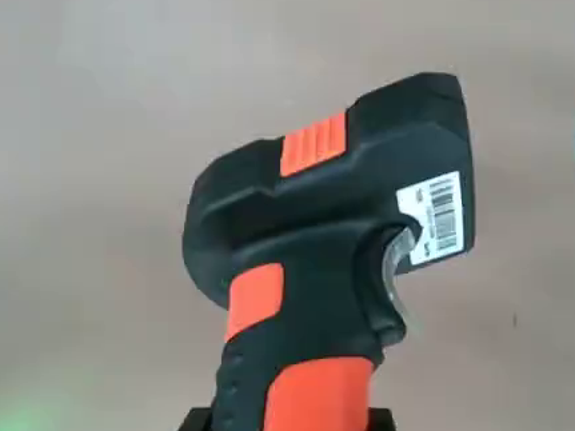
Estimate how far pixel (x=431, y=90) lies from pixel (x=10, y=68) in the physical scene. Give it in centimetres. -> Somewhere around 51.5 cm.
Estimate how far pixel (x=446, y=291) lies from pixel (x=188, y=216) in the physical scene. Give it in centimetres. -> Somewhere around 32.1 cm.
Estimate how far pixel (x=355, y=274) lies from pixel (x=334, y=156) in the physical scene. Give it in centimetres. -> Somewhere around 3.4 cm.
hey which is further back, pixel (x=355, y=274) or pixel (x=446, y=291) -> Pixel (x=446, y=291) is the more distant one.
